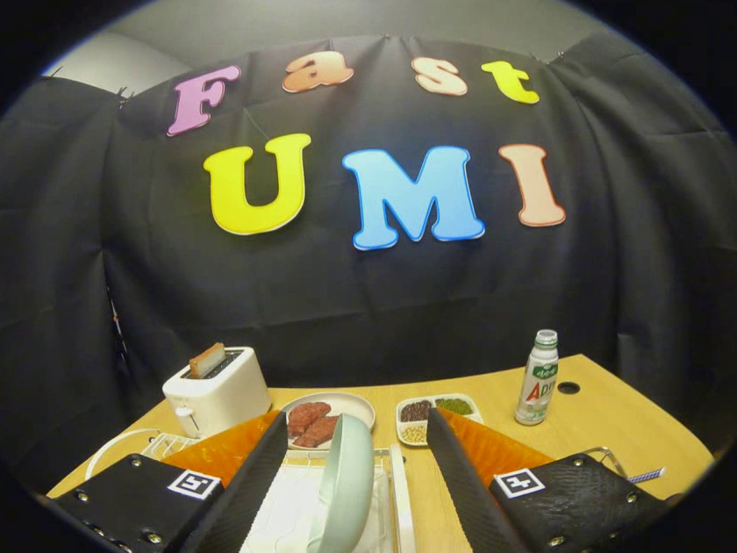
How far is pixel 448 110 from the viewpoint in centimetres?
73.0

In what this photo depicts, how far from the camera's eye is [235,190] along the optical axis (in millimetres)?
712

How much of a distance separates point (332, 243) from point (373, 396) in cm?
43.5

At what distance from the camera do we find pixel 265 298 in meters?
0.72

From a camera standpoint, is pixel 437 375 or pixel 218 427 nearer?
pixel 218 427

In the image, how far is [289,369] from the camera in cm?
72.7

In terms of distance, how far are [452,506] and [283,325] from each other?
620 millimetres

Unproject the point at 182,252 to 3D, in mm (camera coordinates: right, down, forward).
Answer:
(-532, -92, 701)

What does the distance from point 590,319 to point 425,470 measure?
0.76 meters

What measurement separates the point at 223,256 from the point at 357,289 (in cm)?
38.0

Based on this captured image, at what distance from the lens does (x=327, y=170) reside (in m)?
0.72

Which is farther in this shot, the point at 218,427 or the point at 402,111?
the point at 402,111

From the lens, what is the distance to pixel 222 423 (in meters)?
0.35

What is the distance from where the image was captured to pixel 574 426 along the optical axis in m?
0.34

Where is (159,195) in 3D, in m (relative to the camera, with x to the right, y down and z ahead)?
(-0.649, -0.313, 0.695)

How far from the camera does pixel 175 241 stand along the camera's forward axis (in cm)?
69.9

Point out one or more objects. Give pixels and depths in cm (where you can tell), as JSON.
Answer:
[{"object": "plate", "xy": [342, 501]}, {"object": "toaster", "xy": [217, 392], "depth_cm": 36.1}, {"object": "dish rack", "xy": [399, 537]}, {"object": "counter", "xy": [609, 422]}, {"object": "bottle", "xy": [538, 379], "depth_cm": 37.1}]
